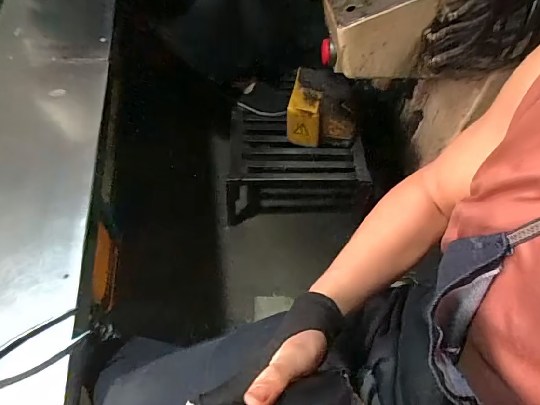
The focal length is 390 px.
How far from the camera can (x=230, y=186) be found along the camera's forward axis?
133.3 cm

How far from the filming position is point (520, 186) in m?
0.245

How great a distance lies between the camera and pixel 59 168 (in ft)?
2.099

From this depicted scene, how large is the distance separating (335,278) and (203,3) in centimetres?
117.1

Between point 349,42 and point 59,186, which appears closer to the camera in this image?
point 59,186

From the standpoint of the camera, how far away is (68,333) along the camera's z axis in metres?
0.464

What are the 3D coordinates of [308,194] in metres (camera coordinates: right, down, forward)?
(0.149, -0.030, 1.457)

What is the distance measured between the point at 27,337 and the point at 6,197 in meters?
0.249

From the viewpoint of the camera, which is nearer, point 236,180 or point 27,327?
point 27,327

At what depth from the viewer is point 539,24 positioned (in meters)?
0.557

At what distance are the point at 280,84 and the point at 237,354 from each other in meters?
1.168

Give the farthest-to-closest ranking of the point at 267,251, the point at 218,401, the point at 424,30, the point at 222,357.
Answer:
1. the point at 267,251
2. the point at 424,30
3. the point at 222,357
4. the point at 218,401

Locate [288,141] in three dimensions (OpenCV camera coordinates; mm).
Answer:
(64, -207, 1306)

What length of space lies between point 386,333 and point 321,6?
4.576 feet

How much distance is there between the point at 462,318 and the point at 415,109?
1.130 meters

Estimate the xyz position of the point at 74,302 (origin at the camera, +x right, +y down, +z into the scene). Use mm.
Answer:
(-231, 119, 484)

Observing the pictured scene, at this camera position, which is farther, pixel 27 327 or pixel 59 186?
pixel 59 186

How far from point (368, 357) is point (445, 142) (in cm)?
85.1

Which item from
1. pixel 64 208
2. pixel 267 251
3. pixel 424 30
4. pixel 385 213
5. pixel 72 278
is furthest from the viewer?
pixel 267 251

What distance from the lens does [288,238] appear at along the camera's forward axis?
1.494 meters

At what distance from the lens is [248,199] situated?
139.4cm

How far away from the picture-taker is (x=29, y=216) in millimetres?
571

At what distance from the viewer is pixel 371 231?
39.7 centimetres
